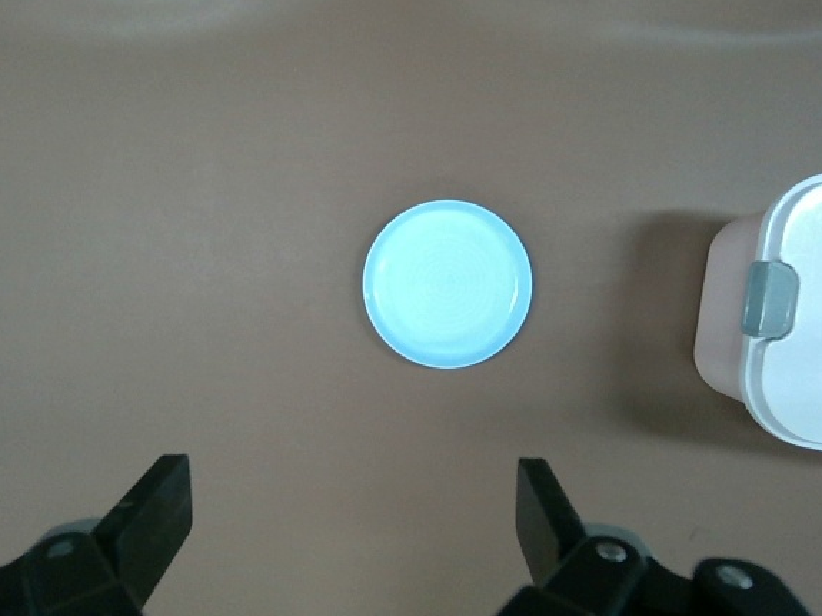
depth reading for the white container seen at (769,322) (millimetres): 464
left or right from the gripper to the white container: right
